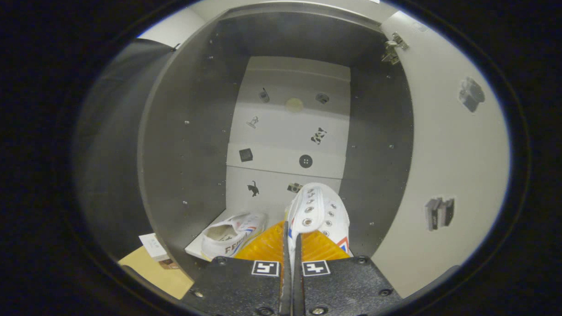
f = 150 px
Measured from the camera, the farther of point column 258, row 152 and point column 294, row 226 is point column 258, row 152.
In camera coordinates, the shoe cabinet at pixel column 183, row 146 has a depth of 0.23 m.
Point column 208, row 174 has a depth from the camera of 0.32 m.
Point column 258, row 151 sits 0.42 m from the camera.
